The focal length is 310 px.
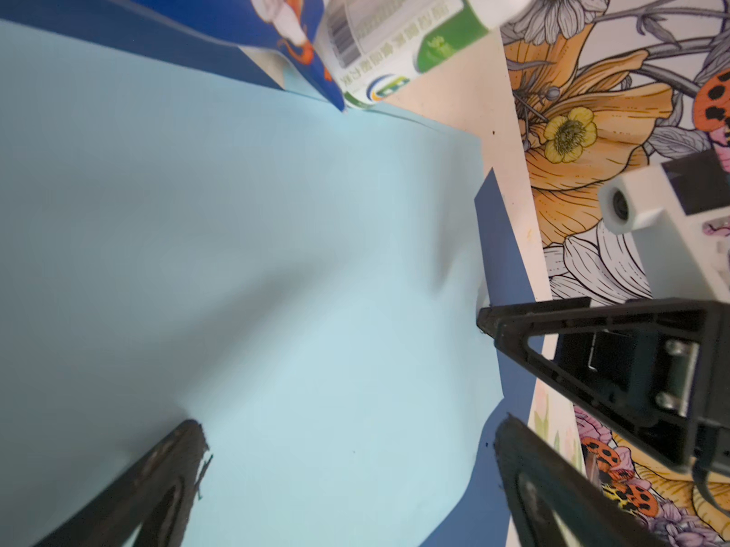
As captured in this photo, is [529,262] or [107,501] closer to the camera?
[107,501]

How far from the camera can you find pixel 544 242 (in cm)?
47.2

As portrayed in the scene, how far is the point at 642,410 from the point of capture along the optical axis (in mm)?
140

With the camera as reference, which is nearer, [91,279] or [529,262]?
[91,279]

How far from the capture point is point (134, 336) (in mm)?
87

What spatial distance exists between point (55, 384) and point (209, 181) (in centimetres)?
6.7

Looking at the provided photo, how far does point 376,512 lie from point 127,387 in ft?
0.412

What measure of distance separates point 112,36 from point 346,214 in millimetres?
98

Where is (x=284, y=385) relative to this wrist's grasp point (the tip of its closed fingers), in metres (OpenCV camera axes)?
(-0.028, -0.007, 0.024)

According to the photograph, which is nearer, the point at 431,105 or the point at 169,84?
the point at 169,84

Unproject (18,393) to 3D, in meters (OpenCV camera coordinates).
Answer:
(-0.081, 0.026, 0.070)

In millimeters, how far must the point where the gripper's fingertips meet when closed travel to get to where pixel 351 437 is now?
52

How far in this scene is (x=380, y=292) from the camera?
0.163 m

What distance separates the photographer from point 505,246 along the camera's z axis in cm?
31.4

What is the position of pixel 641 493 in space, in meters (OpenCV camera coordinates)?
(0.447, 0.333, 0.523)

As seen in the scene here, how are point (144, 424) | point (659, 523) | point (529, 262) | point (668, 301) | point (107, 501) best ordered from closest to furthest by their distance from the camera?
point (107, 501), point (144, 424), point (668, 301), point (529, 262), point (659, 523)

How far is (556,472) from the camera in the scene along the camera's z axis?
74 millimetres

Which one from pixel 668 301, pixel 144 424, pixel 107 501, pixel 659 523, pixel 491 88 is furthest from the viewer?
pixel 659 523

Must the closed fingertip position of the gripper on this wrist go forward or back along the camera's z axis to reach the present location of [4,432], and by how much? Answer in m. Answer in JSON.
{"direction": "back", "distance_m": 0.028}

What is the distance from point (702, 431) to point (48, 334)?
230 millimetres

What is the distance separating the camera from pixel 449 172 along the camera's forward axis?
0.764ft

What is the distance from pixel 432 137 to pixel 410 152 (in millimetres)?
36

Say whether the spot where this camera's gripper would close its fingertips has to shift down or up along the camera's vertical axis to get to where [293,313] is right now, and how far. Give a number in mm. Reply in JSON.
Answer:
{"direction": "up", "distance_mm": 33}

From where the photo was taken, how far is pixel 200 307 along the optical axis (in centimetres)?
10.0

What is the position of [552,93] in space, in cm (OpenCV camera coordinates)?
(24.3, -22.0, 40.2)

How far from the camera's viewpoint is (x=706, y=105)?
330 mm

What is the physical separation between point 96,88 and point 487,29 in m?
0.135
